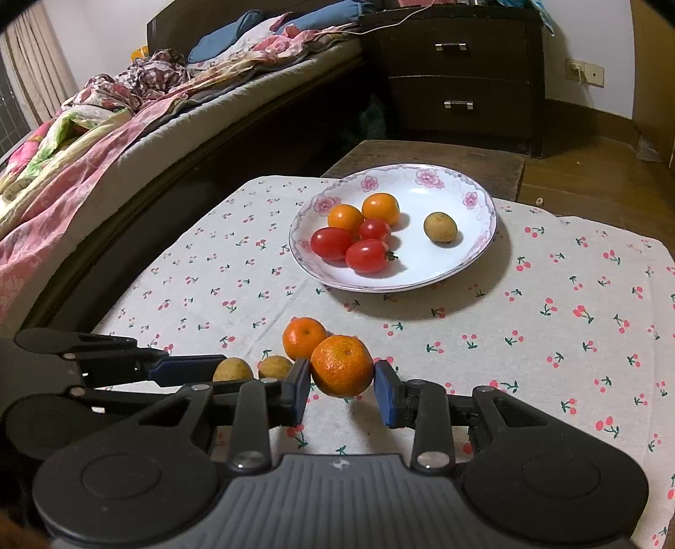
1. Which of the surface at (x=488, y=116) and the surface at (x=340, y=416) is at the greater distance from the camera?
The surface at (x=488, y=116)
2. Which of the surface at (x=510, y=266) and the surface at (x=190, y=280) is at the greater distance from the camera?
The surface at (x=190, y=280)
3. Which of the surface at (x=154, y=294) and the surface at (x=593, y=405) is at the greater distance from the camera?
The surface at (x=154, y=294)
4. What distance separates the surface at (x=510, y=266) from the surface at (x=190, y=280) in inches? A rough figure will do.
~13 in
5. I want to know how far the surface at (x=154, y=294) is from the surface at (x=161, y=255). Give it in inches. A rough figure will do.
~3 in
